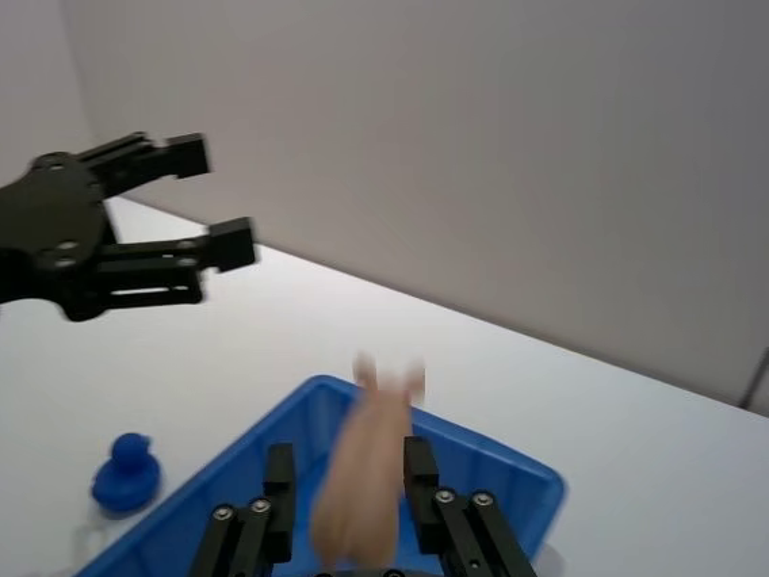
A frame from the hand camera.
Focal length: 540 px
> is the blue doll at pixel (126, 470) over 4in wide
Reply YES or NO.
NO
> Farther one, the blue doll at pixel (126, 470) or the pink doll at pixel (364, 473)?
blue doll
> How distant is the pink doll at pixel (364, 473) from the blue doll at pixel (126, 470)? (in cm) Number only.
26.4
